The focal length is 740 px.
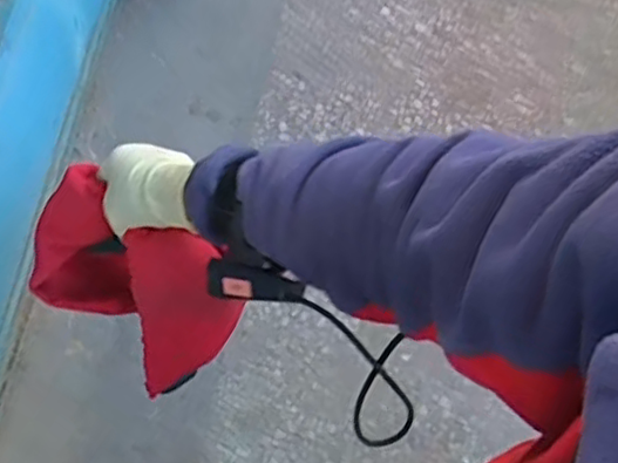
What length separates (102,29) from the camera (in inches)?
38.35

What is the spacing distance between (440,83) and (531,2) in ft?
0.660

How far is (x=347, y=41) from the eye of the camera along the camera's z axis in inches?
40.78

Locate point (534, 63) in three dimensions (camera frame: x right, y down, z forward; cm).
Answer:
(30.9, -23.1, 102.4)

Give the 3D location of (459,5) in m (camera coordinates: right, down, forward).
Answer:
(0.217, -0.327, 1.074)

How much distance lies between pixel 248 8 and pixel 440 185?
29.74 inches

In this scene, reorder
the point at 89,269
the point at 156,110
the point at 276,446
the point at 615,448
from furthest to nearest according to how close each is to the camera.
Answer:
the point at 156,110 > the point at 276,446 > the point at 89,269 > the point at 615,448

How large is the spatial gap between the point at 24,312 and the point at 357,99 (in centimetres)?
50.4

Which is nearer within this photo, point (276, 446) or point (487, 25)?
point (276, 446)

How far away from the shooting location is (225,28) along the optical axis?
3.357ft

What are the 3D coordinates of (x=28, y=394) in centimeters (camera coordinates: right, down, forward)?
(-32.6, 18.9, 85.1)

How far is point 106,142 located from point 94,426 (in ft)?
1.177

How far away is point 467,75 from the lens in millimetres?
1026

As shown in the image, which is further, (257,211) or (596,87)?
(596,87)

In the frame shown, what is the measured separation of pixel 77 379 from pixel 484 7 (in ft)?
2.467

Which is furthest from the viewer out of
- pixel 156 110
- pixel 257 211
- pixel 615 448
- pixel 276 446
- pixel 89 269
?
pixel 156 110

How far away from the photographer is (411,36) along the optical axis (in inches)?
41.25

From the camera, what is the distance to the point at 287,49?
1.026 m

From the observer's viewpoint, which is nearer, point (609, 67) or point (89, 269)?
point (89, 269)

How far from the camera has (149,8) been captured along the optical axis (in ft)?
3.339

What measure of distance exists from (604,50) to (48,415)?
86.6 centimetres

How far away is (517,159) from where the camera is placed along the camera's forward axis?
0.317 meters

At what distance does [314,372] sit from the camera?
0.867 meters
